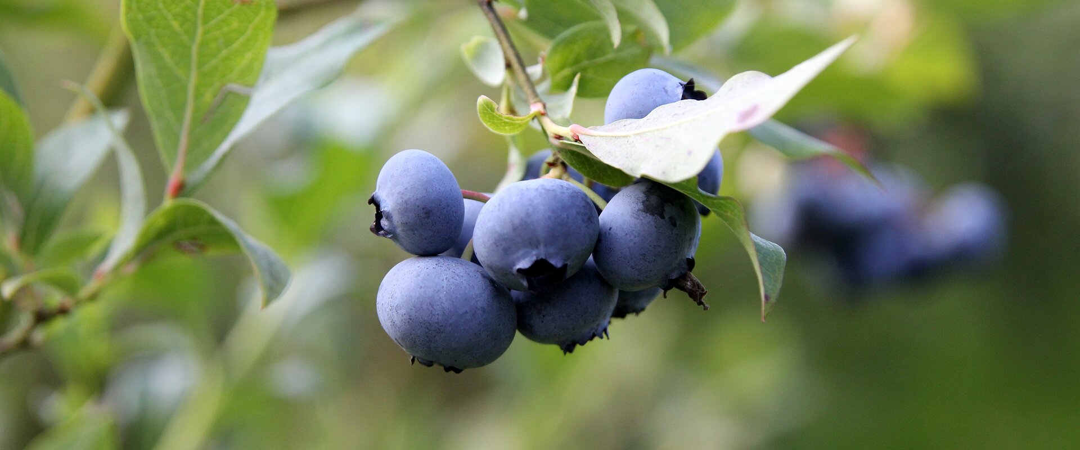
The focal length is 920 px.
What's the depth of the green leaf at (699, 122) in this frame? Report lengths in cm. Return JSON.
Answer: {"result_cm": 9.9}
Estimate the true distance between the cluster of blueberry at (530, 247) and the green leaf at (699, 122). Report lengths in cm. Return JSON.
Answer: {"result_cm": 2.4}
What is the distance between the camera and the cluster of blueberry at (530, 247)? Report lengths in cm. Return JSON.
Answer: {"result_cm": 10.8}
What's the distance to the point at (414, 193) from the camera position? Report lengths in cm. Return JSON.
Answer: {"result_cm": 11.5}
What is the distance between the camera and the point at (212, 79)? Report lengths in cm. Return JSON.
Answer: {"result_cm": 15.7}
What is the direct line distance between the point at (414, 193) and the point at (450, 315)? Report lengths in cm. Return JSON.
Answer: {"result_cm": 1.6}
